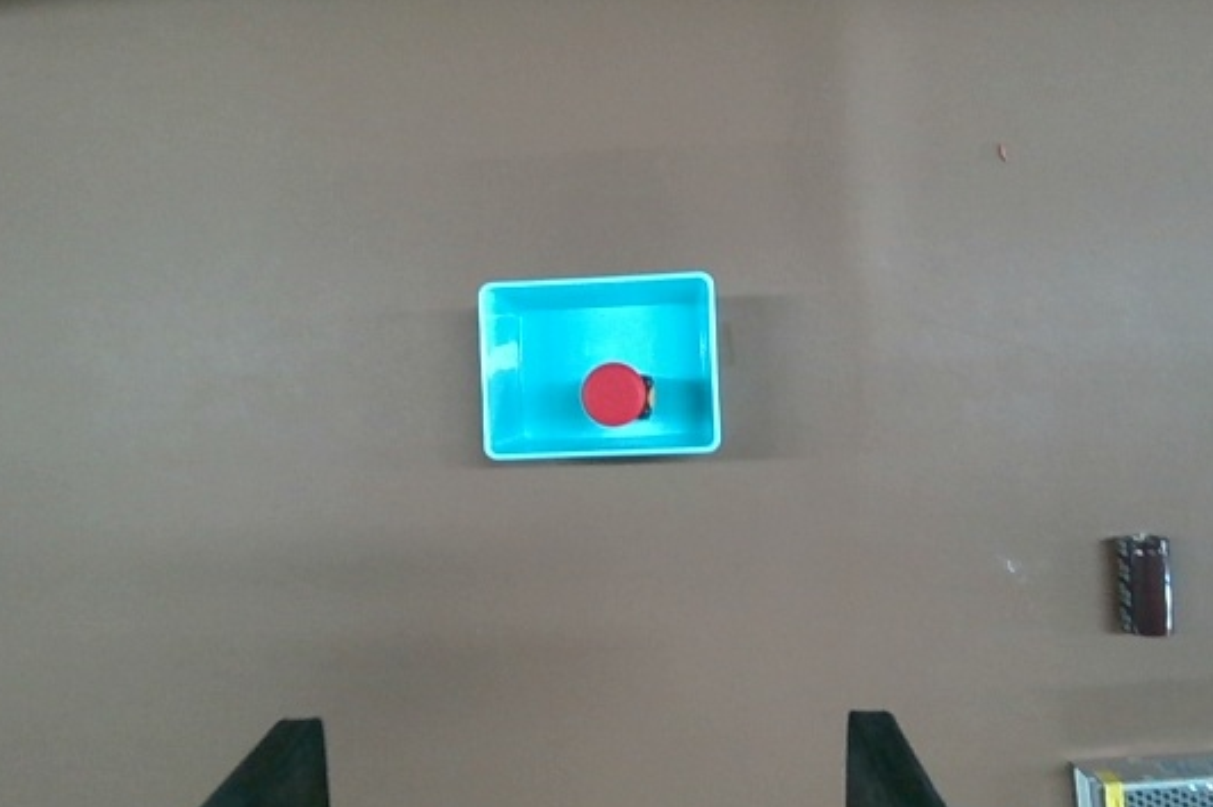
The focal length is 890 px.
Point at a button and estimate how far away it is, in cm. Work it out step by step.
Pixel: (612, 395)
Edges: (580, 394), (653, 394)
Apparent span = 653 - 580 = 73 px
True span ~ 4.3 cm
Distance = focal length * true span / apparent span = 890 * 4.3 / 73 = 52.4 cm
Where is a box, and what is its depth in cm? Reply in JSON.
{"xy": [511, 370], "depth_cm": 59.1}
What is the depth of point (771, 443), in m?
0.59
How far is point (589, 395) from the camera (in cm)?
52.5
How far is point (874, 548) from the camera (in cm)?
58.8
